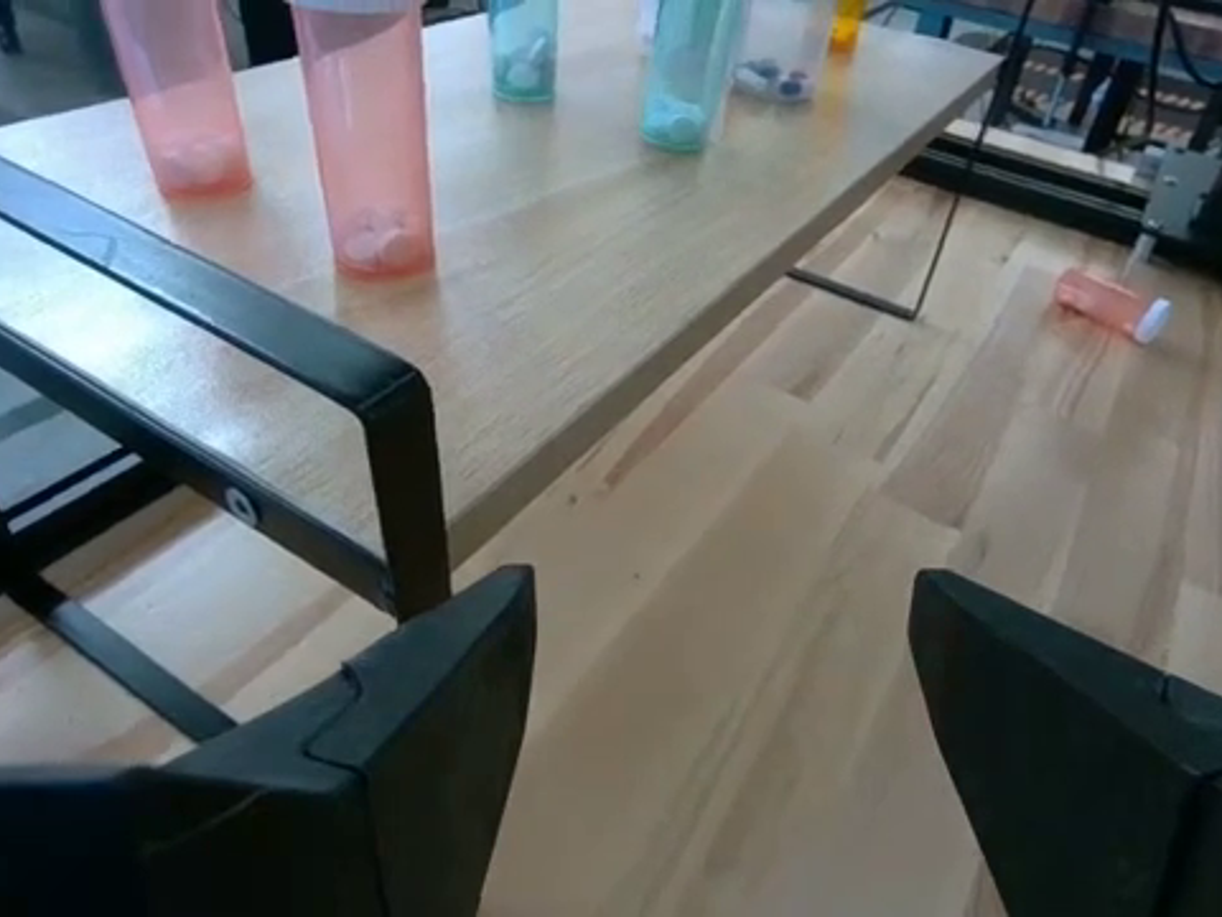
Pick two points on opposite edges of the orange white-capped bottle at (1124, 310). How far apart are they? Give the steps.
True span ≈ 6.5 cm
Edge pixels: (1058, 287), (1163, 325)
Apparent span = √((1163 - 1058)² + (325 - 287)²) = 112 px
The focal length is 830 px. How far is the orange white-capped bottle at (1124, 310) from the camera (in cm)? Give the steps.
Distance from the camera = focal length · true span / apparent span = 830 · 6.5 / 112 = 48.2 cm
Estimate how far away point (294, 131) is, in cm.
24.2
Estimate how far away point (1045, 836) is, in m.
0.077
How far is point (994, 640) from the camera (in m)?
0.085
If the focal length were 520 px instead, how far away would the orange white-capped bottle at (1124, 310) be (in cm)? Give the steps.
Distance from the camera = focal length · true span / apparent span = 520 · 6.5 / 112 = 30.2 cm
